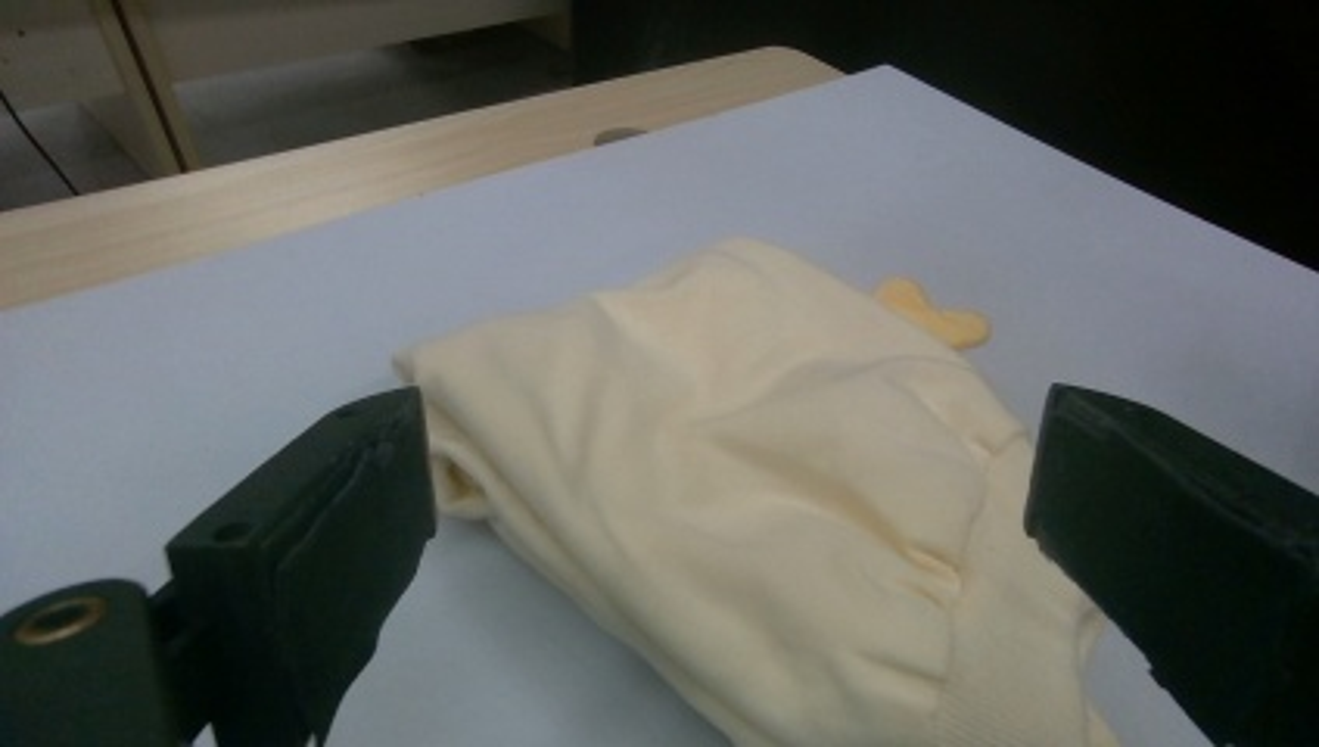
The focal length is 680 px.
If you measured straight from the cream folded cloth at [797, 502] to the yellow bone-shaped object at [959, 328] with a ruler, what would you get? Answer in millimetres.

The cream folded cloth at [797, 502] and the yellow bone-shaped object at [959, 328] are 105 mm apart.

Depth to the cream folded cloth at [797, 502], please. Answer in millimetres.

Seen from the camera, the cream folded cloth at [797, 502] lies at a depth of 180 mm.

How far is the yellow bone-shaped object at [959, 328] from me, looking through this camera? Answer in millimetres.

The depth at the yellow bone-shaped object at [959, 328] is 240 mm.

